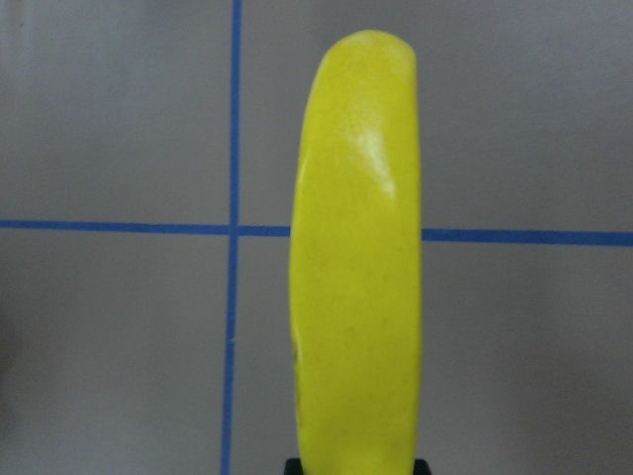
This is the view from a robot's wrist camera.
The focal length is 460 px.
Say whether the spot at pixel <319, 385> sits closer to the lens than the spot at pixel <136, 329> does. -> yep
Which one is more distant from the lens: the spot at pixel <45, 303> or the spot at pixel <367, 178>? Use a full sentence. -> Of the spot at pixel <45, 303> and the spot at pixel <367, 178>, the one with the larger depth is the spot at pixel <45, 303>.
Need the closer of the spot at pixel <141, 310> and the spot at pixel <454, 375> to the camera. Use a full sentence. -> Of the two, the spot at pixel <141, 310> and the spot at pixel <454, 375>, the one nearest the camera is the spot at pixel <454, 375>.
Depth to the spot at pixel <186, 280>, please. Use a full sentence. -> Seen from the camera, the spot at pixel <186, 280> lies at a depth of 448 millimetres.
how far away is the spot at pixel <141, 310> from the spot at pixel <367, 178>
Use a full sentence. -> As the crow flies, the spot at pixel <367, 178> to the spot at pixel <141, 310> is 418 millimetres.
